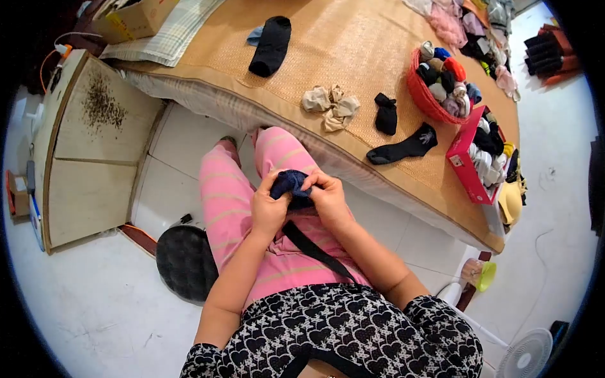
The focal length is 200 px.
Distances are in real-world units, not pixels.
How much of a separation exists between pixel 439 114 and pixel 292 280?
1.919 feet

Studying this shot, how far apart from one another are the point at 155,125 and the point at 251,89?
0.751 metres

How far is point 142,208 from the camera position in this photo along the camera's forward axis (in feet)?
2.808

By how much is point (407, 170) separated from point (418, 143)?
0.099 meters

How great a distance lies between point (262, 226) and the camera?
0.354m

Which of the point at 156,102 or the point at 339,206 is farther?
the point at 156,102

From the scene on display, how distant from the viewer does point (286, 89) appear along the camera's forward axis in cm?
47.4

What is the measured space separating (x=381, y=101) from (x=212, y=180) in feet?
1.634

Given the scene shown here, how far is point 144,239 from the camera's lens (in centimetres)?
82.8

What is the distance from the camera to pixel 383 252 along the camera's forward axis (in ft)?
1.110

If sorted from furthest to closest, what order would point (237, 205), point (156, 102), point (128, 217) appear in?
point (128, 217) > point (156, 102) > point (237, 205)

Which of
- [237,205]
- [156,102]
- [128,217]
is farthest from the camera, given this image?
[128,217]

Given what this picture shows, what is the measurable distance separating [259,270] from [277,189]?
0.555ft

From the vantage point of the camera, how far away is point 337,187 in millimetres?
351

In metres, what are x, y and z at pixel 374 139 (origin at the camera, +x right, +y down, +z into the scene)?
(0.195, -0.136, 0.501)

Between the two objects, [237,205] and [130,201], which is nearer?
[237,205]

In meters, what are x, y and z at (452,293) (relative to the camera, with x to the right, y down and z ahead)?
(1.170, 0.819, 1.034)

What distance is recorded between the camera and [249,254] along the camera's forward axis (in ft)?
1.128

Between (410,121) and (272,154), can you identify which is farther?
(410,121)

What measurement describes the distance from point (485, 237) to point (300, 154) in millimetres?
820

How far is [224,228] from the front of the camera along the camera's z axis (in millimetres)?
411

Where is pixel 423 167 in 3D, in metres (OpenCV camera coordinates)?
(0.367, -0.064, 0.515)

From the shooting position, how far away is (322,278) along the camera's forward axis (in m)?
0.333
